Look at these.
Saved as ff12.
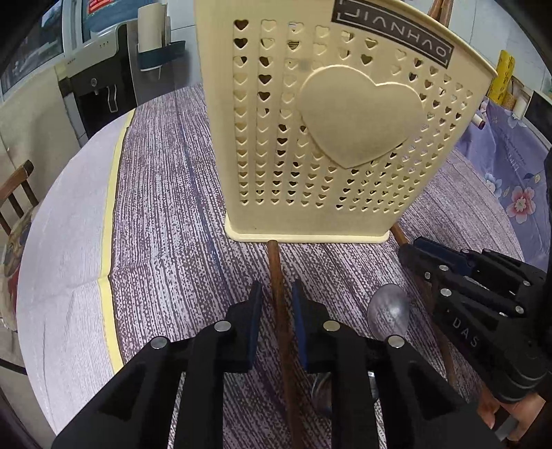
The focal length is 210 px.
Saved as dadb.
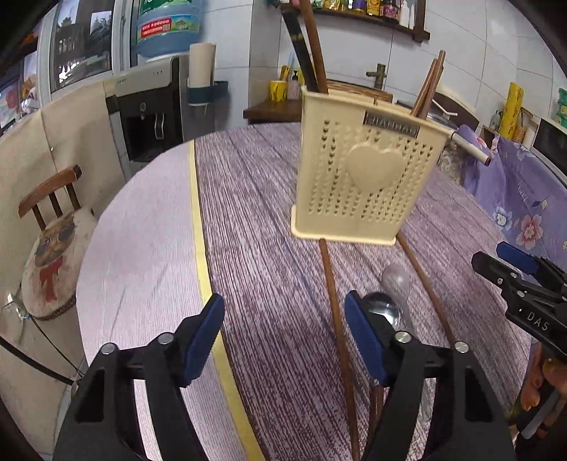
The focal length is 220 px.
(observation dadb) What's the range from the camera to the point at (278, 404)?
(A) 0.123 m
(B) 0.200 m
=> (A) 0.123 m
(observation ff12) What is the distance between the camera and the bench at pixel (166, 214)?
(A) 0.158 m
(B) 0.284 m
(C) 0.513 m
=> (A) 0.158 m
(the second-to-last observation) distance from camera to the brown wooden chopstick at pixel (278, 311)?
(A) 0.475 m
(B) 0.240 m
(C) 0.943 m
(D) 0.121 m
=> (D) 0.121 m
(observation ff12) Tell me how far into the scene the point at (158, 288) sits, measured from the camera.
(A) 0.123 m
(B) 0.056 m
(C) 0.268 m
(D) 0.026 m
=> (A) 0.123 m
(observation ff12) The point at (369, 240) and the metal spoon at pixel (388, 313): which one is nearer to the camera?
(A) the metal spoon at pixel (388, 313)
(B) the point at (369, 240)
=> (A) the metal spoon at pixel (388, 313)
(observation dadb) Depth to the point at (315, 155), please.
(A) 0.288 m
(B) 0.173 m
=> (B) 0.173 m
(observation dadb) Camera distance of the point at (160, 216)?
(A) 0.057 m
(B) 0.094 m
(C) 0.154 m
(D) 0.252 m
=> (D) 0.252 m
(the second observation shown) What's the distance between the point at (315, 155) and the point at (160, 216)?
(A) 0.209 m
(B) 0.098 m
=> (A) 0.209 m
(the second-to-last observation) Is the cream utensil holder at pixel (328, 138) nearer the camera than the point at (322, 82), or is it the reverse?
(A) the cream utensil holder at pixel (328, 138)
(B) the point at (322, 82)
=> (B) the point at (322, 82)
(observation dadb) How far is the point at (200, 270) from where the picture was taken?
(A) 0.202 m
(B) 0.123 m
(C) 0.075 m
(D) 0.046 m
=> (A) 0.202 m
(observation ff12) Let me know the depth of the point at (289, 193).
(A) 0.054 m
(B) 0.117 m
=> (B) 0.117 m
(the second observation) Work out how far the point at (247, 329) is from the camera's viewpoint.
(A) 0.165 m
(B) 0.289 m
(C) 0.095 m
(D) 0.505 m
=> (A) 0.165 m
